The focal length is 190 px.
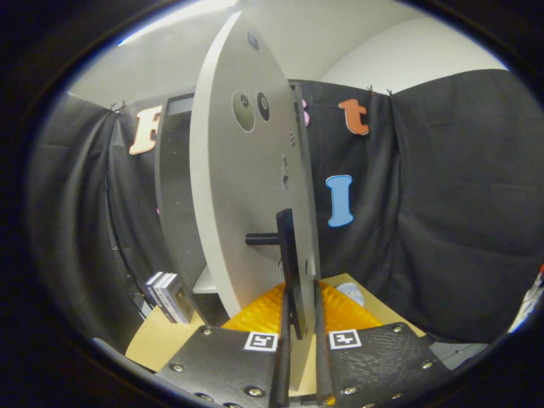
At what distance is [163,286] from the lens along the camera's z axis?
24.2 centimetres

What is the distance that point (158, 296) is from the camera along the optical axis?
23.7cm

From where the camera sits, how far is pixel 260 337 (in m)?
0.062

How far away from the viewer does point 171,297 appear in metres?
0.243

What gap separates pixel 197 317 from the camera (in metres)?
0.278

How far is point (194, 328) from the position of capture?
0.237 m

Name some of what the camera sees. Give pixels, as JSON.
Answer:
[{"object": "open cabinet door", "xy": [242, 186]}, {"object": "dark handle", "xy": [287, 255]}]

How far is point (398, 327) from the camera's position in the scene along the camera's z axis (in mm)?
50

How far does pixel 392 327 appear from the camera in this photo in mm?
52
